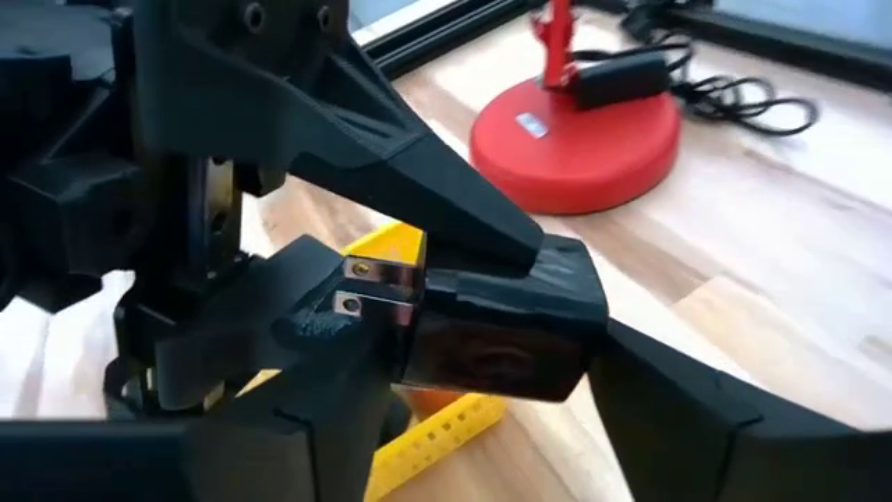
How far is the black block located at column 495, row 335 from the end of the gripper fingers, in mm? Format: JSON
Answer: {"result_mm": 20}
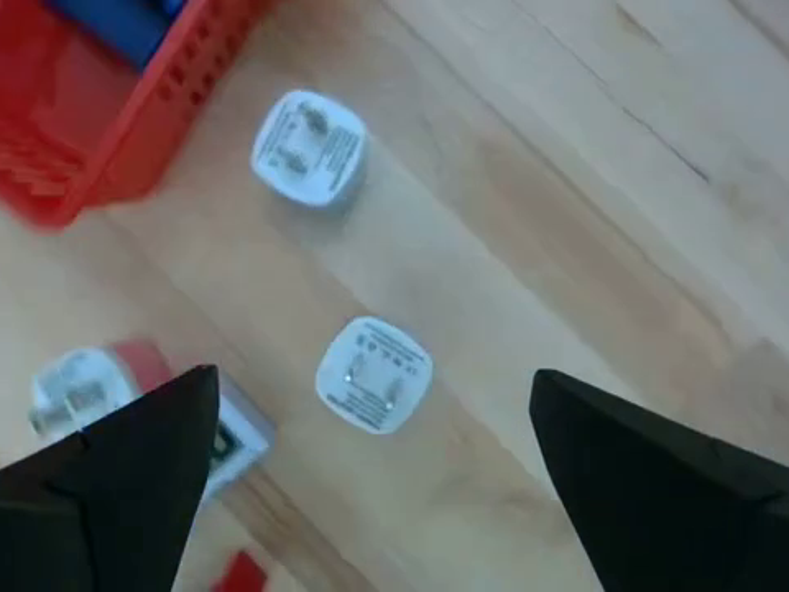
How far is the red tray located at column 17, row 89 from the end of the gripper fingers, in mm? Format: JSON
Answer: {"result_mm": 180}
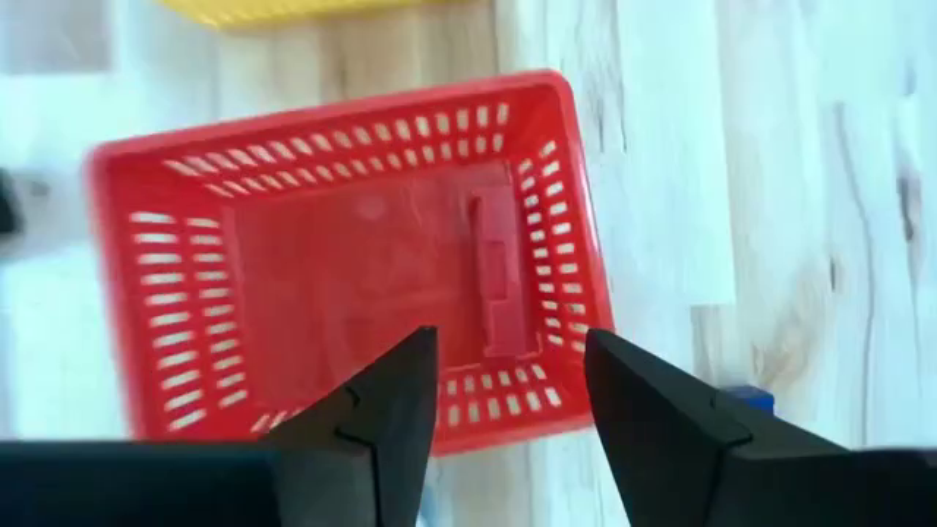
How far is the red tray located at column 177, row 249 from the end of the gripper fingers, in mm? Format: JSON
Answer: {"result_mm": 135}
